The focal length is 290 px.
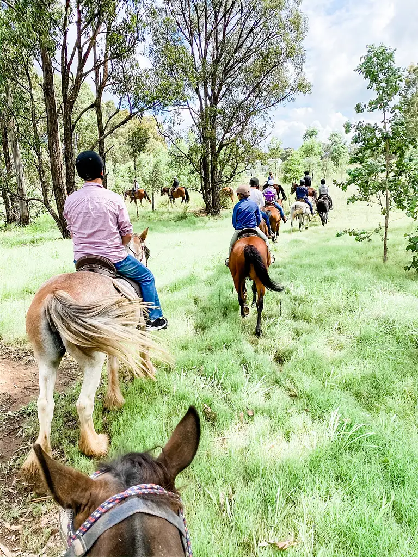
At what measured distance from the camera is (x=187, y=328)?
4426mm

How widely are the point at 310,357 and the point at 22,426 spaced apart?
10.3 feet

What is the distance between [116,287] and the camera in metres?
2.80

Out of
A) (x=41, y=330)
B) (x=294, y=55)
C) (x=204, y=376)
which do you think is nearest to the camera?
(x=41, y=330)

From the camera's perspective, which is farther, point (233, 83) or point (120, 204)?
point (233, 83)

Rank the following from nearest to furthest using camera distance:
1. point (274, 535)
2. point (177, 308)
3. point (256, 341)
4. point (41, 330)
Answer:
point (274, 535), point (41, 330), point (256, 341), point (177, 308)

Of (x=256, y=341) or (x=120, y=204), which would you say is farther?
(x=256, y=341)

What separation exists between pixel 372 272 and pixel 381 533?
5412 millimetres

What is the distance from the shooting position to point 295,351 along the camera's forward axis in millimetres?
3725

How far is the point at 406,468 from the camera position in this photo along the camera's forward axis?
199 centimetres

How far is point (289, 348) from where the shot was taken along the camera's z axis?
3811 millimetres

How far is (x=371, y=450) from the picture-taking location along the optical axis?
7.13 feet

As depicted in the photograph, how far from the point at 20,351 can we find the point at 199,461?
3.33 meters

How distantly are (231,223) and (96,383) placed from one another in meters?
14.8

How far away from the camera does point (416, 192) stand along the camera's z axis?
19.0ft

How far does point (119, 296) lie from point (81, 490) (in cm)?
157

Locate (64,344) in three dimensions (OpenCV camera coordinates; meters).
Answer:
(-1.11, 0.51, 2.23)

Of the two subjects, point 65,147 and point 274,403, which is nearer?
point 274,403

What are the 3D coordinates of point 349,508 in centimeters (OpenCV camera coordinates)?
(84, 138, 174)

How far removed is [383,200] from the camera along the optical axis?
1759cm

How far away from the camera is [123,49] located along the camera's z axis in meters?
10.3

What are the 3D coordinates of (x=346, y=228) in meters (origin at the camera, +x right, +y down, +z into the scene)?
(5.77, -2.11, 12.20)

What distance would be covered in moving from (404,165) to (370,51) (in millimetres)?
2510
